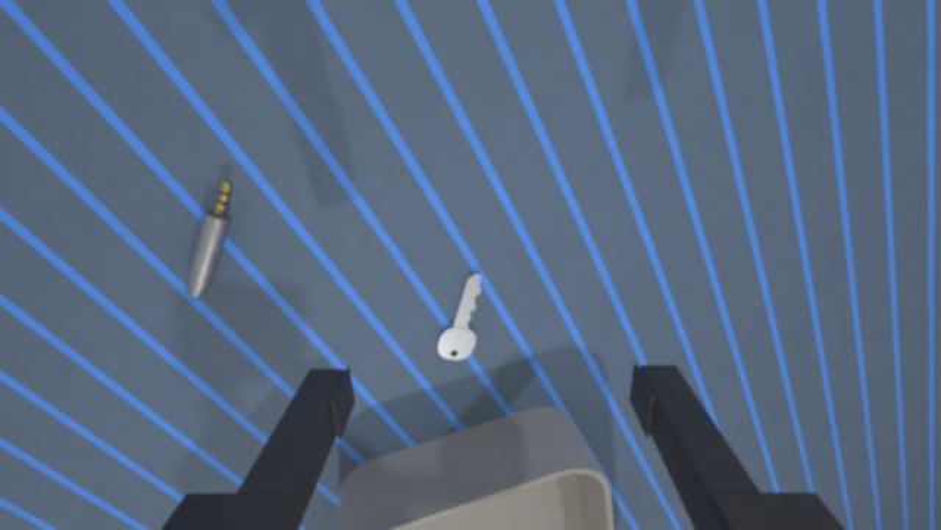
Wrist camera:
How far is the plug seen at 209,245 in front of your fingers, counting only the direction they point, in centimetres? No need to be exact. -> 3 centimetres
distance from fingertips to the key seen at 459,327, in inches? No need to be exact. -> 3 inches
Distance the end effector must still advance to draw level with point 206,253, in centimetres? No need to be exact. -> 3 centimetres
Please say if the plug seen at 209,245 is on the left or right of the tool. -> Left
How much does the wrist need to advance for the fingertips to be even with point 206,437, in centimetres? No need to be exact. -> 4 centimetres
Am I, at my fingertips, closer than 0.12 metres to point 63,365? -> No
